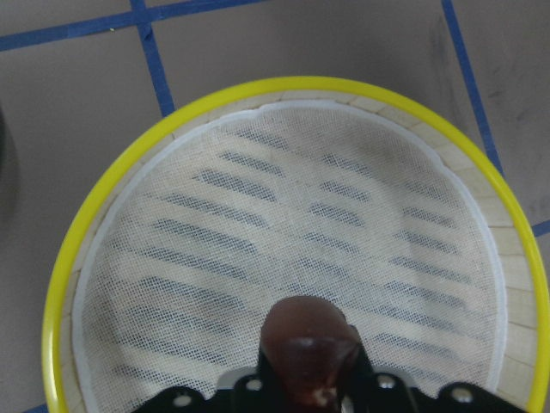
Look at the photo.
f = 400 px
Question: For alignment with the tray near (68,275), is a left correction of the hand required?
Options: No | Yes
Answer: Yes

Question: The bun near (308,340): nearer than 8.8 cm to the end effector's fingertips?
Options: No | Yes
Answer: Yes

